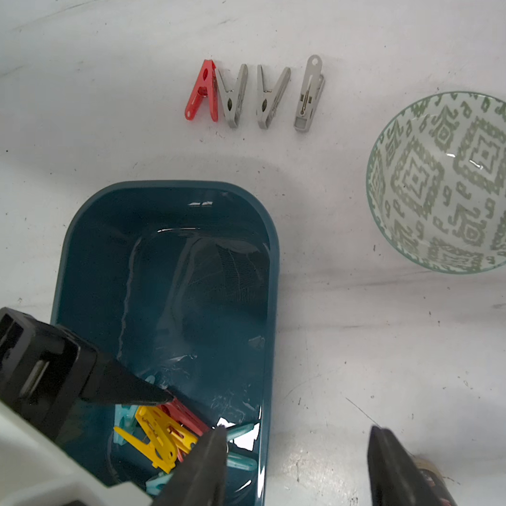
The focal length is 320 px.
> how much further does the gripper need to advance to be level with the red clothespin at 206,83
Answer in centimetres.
28.1 cm
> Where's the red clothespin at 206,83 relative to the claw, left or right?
left
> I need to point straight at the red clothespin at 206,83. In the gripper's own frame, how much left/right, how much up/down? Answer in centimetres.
left by 9.1 cm, then up by 9.6 cm
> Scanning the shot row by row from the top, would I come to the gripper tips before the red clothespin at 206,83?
no
